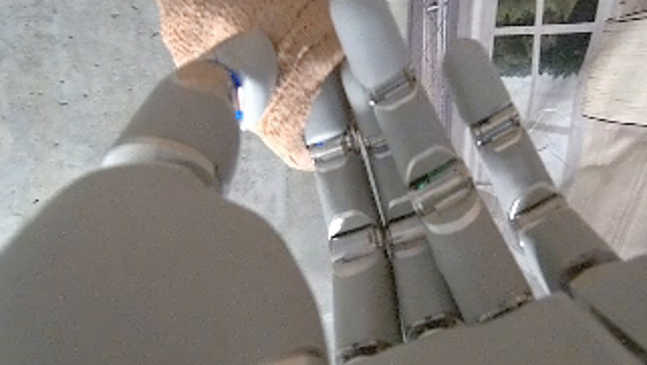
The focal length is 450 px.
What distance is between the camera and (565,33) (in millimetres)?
586

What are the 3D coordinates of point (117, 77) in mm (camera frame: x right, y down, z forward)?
(-307, -143, 739)

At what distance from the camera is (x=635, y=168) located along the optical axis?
1.565 feet

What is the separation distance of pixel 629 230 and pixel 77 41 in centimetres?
76.5

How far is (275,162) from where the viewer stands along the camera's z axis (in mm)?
904

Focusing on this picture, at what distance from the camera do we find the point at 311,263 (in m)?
1.01

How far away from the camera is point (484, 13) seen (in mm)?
704

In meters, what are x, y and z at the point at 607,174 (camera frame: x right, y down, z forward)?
(0.347, -0.009, 0.511)

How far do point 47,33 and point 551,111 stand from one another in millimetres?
705

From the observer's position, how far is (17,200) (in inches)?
28.18

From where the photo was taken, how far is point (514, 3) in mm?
651

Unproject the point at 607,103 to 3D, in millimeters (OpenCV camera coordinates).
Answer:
(348, -88, 518)

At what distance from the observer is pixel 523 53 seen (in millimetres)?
648

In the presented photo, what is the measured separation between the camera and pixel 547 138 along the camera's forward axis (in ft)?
1.99

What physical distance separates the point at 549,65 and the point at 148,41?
1.971 ft

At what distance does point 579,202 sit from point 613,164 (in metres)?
0.06
